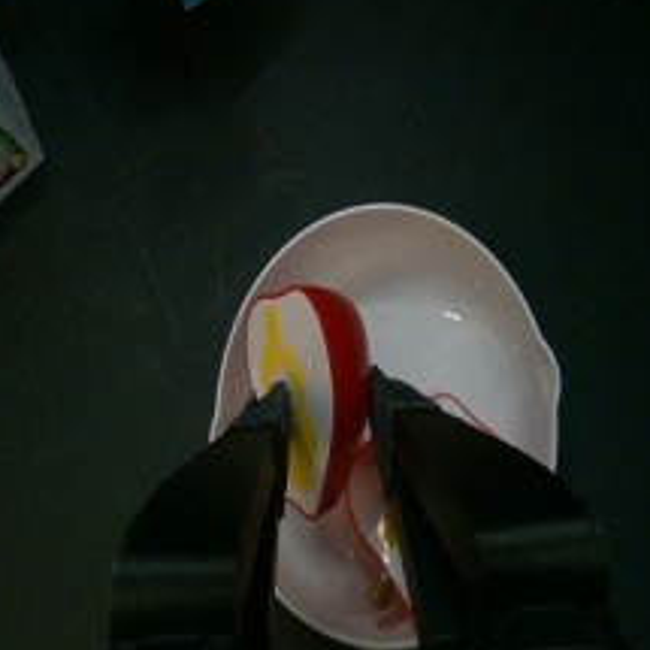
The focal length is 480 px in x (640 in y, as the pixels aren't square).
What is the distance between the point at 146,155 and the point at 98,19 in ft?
0.29

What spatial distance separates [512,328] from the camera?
18.1 cm

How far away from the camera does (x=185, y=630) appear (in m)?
0.07

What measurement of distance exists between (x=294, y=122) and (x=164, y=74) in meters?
0.08

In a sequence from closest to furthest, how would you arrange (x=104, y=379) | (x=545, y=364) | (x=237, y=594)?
1. (x=237, y=594)
2. (x=545, y=364)
3. (x=104, y=379)

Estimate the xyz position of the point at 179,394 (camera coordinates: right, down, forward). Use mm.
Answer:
(-63, 23, 205)

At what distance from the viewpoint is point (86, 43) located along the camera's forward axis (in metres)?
0.28

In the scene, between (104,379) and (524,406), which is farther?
(104,379)

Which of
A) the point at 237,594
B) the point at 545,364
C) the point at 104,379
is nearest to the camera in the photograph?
the point at 237,594

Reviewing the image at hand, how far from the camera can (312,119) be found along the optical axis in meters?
0.23

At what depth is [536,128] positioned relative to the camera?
213 millimetres

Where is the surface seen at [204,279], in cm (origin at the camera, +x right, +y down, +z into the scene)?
(-5.6, -1.6, 21.8)

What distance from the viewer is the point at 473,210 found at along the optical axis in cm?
20.6

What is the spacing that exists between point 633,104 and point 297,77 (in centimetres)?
15.2

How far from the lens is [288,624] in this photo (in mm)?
173

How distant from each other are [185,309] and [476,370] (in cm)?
12.7

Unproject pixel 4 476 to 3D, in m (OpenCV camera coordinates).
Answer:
(-0.145, 0.051, 0.207)

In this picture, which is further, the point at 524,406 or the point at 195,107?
the point at 195,107

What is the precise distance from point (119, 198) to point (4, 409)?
94mm

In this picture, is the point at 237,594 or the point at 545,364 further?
the point at 545,364

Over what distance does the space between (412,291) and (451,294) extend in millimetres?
15

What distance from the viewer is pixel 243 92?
246mm

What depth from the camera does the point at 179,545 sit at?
0.07 m
